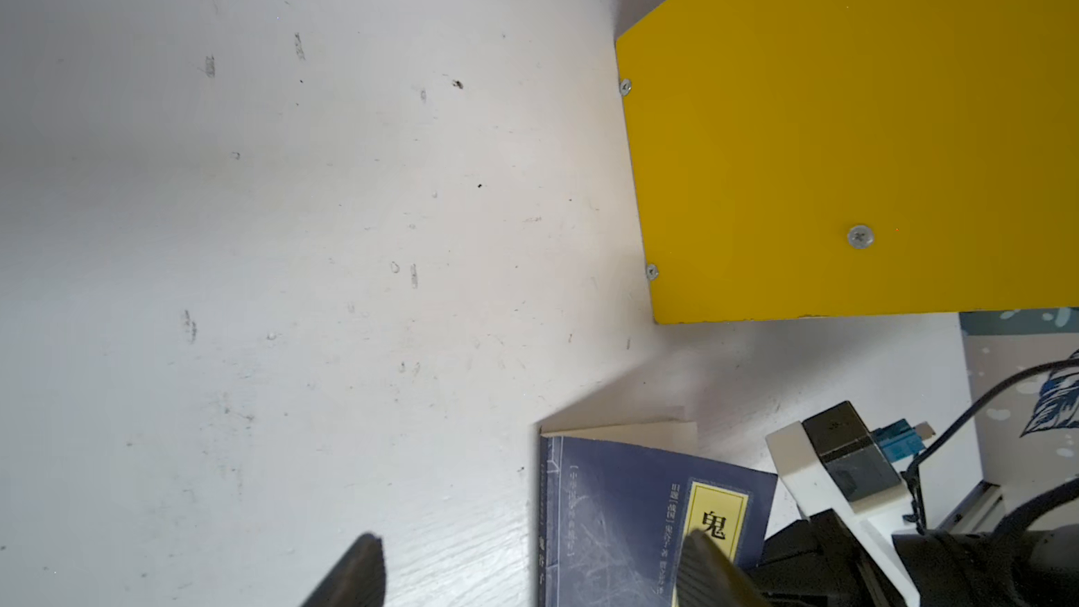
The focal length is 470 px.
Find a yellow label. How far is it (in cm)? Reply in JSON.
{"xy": [715, 513], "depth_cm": 28.6}
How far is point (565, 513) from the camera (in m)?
0.275
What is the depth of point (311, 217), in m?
0.225
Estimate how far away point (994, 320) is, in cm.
70.8
